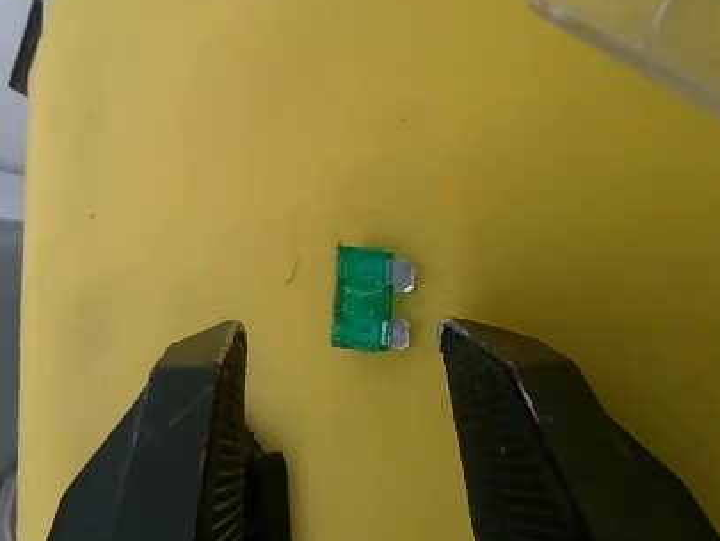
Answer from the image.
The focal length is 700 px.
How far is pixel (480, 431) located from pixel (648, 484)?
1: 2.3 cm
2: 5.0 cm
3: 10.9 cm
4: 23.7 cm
1
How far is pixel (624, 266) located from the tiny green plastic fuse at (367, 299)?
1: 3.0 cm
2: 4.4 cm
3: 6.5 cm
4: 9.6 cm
2
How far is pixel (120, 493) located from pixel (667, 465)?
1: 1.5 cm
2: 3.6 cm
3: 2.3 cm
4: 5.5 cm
4
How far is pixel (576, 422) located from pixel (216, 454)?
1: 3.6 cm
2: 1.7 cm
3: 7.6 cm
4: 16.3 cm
1
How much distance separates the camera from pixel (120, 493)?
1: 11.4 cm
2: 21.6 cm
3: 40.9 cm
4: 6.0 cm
4
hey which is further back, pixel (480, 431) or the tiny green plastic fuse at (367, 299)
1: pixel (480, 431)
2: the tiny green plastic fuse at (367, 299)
2
